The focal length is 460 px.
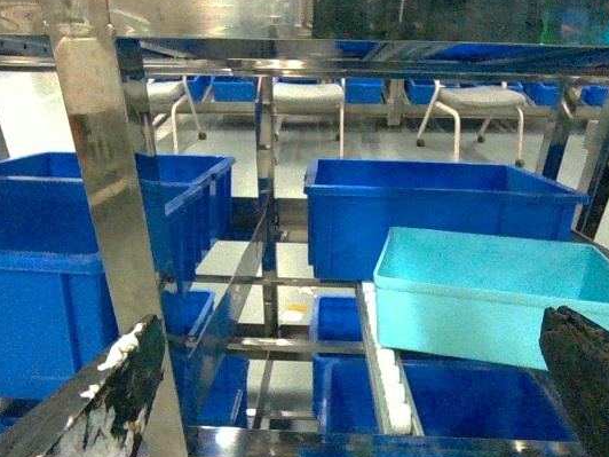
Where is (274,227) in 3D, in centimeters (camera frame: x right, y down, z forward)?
(-7.6, -0.3, 116.3)

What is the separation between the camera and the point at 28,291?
0.44 m

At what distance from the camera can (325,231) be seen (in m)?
0.80

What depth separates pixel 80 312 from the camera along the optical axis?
451 millimetres

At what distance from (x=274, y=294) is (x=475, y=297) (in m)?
0.73

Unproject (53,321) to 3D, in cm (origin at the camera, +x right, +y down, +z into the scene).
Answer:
(-24.2, 8.9, 45.4)

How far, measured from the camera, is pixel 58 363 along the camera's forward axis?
18.60 inches

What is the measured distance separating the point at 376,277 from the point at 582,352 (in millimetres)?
493

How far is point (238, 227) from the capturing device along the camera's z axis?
3.734ft

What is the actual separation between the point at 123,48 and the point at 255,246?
0.69 metres

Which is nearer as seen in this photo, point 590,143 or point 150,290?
point 150,290

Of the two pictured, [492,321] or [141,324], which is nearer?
[141,324]

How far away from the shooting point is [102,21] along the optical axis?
0.25 m

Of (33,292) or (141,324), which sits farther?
(33,292)

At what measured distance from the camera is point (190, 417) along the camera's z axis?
0.43 meters

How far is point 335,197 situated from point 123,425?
0.71m

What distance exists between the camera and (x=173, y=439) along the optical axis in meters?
0.42

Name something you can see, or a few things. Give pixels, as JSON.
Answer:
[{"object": "bin", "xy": [500, 293]}]
